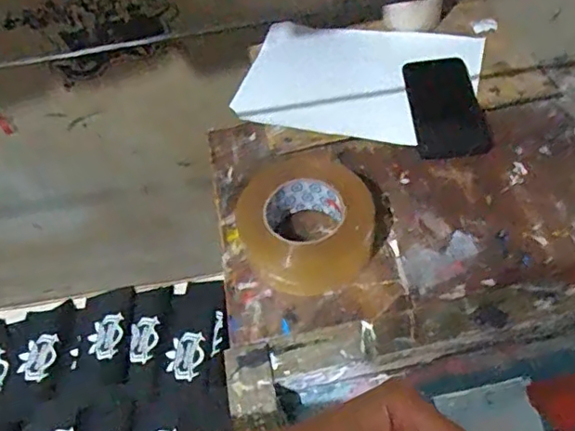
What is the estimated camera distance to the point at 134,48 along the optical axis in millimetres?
854

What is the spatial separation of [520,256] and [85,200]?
0.821 meters

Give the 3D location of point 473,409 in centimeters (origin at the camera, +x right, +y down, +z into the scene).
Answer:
(15.3, 16.0, 46.9)

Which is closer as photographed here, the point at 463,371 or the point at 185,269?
the point at 463,371

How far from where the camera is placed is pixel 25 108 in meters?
0.921

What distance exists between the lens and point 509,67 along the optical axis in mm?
727

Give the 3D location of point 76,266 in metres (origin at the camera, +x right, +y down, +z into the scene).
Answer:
(-0.457, 0.110, 1.260)

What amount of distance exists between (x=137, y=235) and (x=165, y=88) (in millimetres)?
371

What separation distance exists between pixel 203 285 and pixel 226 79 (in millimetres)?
568

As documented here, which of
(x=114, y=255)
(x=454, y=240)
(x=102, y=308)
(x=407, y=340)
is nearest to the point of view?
(x=407, y=340)

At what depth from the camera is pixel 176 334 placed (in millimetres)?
1274

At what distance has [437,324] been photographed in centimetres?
48.2

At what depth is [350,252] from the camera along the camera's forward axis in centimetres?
53.8

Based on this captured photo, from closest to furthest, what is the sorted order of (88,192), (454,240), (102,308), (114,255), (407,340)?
(407,340)
(454,240)
(88,192)
(114,255)
(102,308)

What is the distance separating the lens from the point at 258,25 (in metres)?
0.892

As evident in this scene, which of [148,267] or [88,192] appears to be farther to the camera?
[148,267]

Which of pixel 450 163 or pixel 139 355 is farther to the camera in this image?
pixel 139 355

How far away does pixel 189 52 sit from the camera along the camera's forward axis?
0.879 meters

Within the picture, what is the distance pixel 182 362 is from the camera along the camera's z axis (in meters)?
1.257

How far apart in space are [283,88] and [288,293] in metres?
0.307

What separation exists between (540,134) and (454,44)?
0.183 m

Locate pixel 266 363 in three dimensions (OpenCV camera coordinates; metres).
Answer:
(-0.018, 0.122, 0.473)
